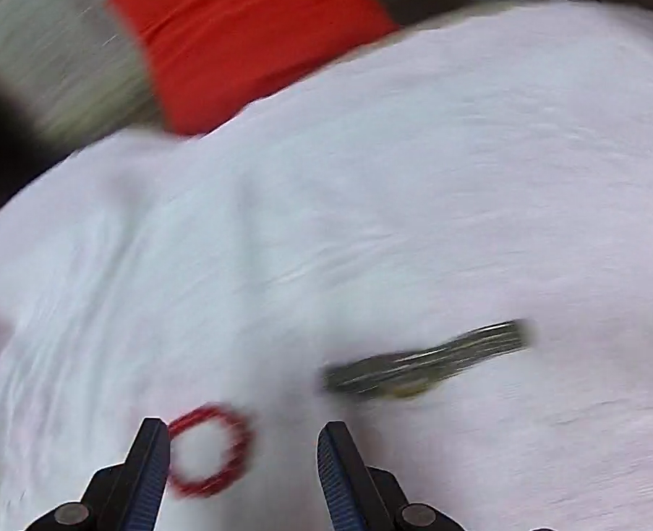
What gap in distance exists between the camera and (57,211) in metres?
0.522

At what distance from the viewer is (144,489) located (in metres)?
0.082

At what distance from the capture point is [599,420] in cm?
16.4

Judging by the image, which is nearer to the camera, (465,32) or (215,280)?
(215,280)

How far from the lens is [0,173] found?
0.800m

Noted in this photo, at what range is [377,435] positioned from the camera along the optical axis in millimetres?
202

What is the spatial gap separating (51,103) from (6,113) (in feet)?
0.404

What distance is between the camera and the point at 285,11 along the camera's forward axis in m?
0.619

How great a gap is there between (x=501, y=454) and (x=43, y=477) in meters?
0.334

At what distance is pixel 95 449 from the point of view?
0.272m

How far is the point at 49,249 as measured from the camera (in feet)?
1.649

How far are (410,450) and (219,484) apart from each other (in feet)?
0.346

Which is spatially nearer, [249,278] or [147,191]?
[249,278]

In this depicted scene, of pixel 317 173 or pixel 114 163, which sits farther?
pixel 114 163

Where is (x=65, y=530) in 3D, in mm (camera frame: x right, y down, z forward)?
(-45, 47, 59)

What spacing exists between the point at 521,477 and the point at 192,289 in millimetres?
275

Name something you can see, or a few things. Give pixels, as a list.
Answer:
- red bracelet (211, 450)

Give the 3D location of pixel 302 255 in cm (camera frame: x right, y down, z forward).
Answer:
(-1.6, -0.7, 31.0)
